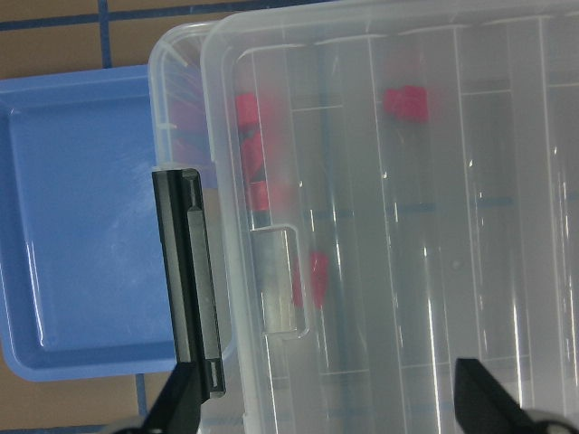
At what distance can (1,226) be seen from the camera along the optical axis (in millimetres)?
453

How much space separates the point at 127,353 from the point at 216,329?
0.223 meters

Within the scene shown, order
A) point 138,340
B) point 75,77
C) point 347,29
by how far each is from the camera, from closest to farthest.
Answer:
point 347,29 < point 75,77 < point 138,340

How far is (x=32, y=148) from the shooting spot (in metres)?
0.469

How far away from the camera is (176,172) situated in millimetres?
298

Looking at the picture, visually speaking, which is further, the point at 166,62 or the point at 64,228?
the point at 64,228

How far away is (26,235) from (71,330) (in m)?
0.120

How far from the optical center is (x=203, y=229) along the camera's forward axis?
307 mm

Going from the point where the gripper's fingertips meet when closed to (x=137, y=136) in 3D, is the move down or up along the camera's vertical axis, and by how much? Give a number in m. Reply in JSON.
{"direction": "up", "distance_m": 0.150}

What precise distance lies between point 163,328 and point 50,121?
265mm

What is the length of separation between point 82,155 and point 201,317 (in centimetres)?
27.4

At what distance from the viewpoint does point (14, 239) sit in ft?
1.527

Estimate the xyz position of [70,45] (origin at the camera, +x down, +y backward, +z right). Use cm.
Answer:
(-19.2, -46.3, -24.5)

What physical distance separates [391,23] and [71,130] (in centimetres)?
36.2

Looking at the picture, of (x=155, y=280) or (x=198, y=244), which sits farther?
(x=155, y=280)

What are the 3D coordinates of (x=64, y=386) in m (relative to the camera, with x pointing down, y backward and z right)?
(0.197, -0.491, -0.267)

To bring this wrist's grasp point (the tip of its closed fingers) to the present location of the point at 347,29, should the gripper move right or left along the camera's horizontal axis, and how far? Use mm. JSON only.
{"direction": "right", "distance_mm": 28}

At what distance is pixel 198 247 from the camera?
30.7 centimetres

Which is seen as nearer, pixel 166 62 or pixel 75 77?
pixel 166 62

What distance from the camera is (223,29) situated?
0.965ft

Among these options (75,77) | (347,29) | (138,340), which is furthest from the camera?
(138,340)

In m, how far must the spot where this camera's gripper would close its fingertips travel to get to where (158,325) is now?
0.369

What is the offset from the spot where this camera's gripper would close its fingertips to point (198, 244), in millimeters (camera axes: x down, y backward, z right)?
(-39, -146, -81)

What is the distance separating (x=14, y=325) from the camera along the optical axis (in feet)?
1.517

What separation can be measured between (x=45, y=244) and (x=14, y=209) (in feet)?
0.166

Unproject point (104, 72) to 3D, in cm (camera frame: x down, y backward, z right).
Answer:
(-15.3, -44.0, -19.7)

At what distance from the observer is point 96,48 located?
463 mm
